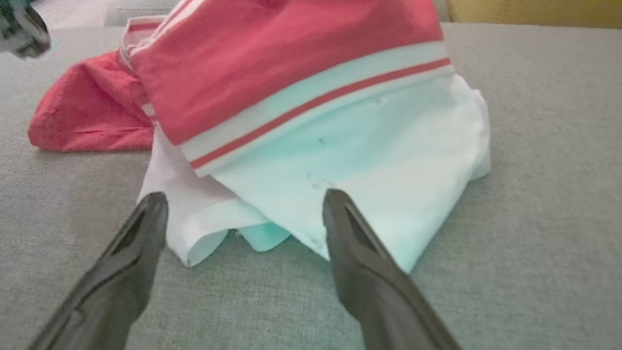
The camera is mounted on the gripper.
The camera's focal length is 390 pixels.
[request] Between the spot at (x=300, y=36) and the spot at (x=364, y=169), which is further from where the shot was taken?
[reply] The more distant is the spot at (x=364, y=169).
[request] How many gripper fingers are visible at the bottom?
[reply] Two gripper fingers are visible.
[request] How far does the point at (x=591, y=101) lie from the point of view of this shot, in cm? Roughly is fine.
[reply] 27 centimetres or so.
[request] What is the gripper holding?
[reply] The gripper isn't holding anything; its fingers are open.
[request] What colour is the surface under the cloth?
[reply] The surface is grey.
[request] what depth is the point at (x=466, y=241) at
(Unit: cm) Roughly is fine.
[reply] I'd estimate 18 centimetres.
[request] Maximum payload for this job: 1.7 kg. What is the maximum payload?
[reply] 1.7 kg
